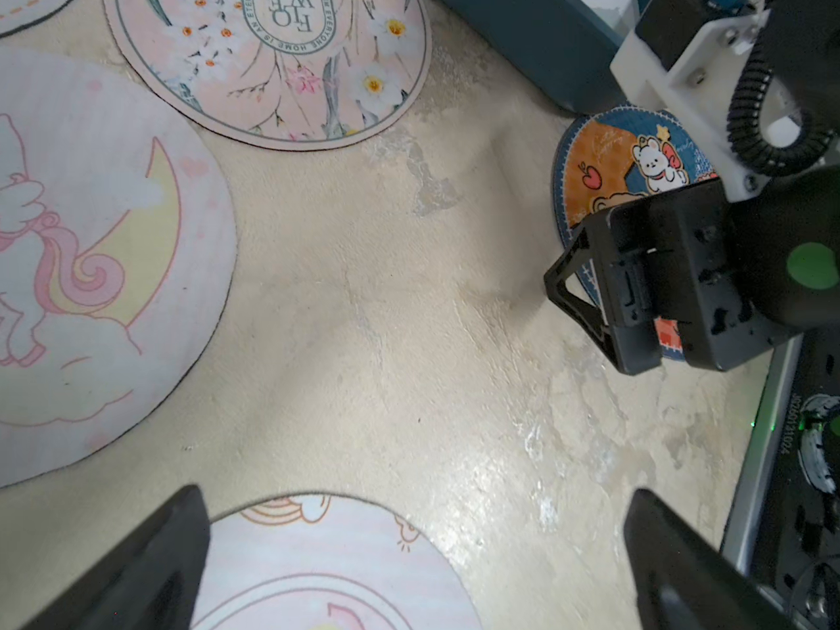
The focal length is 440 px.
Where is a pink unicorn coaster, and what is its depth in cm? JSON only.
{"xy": [25, 211], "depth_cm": 18.3}
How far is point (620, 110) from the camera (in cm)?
32.1
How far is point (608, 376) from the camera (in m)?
0.256
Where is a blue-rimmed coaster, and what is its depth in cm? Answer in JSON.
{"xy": [630, 154], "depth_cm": 31.2}
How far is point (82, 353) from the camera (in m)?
0.176
